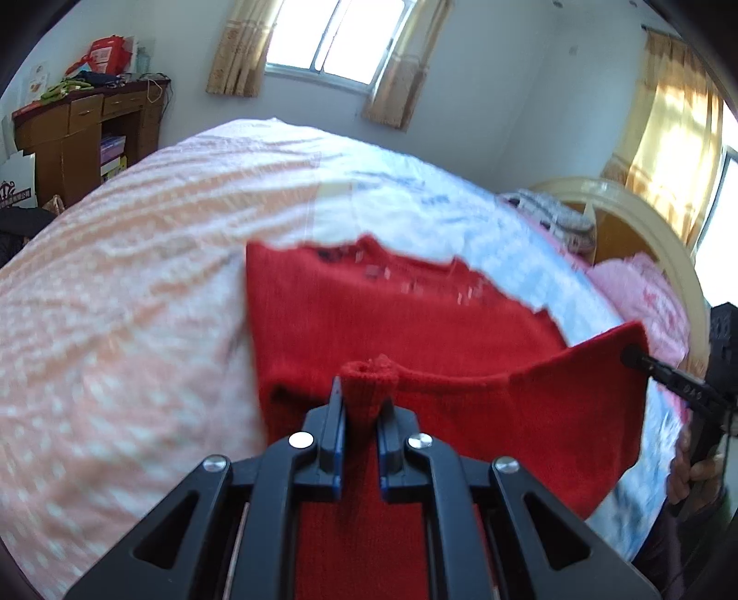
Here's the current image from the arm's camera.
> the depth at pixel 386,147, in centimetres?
The camera is 189.0 centimetres from pixel 386,147.
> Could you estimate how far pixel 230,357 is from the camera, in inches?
I'd say 6.8 inches.
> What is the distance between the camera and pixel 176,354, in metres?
Pixel 176,354 sits about 0.154 metres away.
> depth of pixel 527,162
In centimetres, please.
I'd estimate 171.8 centimetres.
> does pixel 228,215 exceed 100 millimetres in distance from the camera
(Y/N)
Y
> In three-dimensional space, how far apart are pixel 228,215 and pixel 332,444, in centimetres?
About 28.6 centimetres.
